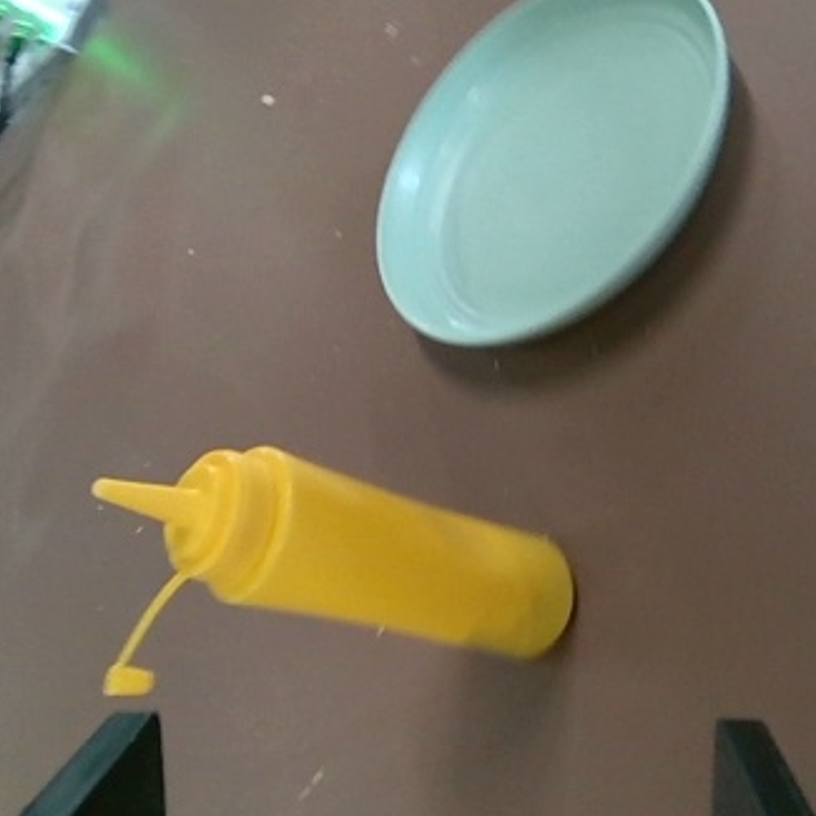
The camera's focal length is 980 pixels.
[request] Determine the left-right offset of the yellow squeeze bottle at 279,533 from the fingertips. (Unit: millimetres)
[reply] Left 49mm
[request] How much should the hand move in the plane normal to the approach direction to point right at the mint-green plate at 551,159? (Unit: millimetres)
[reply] Right 33mm, up 134mm
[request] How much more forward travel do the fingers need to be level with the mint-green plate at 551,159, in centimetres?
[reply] 32.5cm
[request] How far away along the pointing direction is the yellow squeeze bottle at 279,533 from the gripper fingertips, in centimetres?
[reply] 9.6cm
